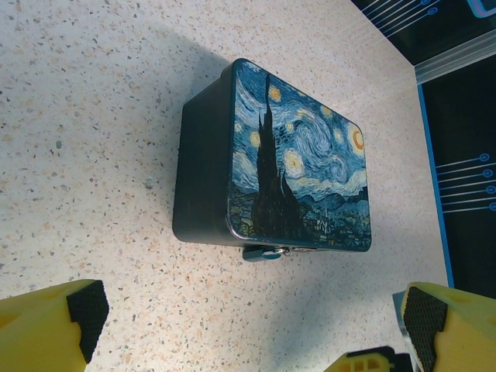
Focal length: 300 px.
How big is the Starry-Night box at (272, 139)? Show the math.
True span: about 15.0 cm
Edges: (272, 74), (272, 258)
Span in pixels = 258 - 74 = 184 px
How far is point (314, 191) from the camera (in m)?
0.239
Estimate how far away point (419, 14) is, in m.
0.624
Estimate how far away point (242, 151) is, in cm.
19.6
